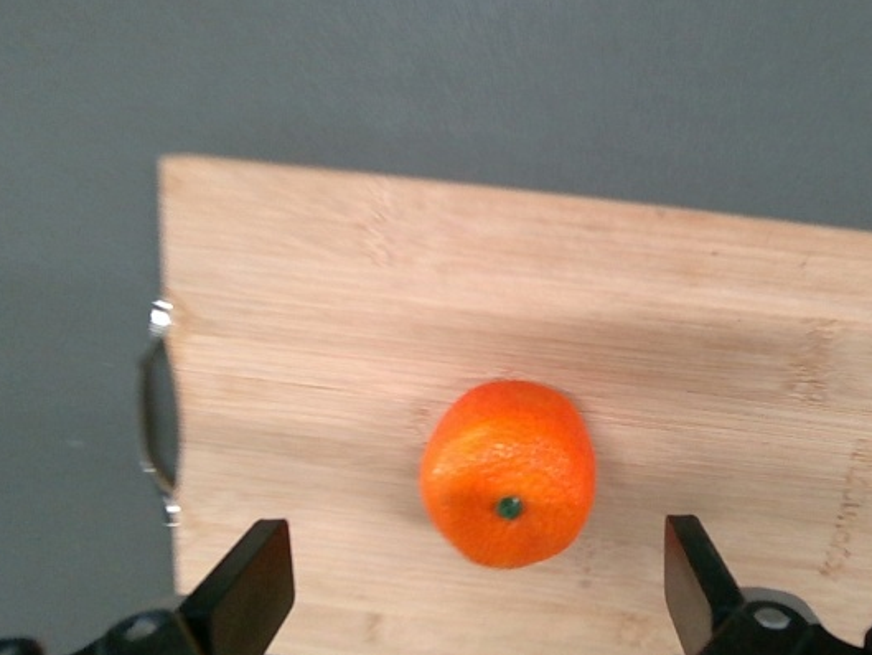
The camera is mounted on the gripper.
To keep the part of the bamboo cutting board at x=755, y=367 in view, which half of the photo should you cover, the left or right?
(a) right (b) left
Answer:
(b) left
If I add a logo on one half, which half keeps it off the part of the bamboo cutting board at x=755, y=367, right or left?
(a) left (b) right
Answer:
(a) left
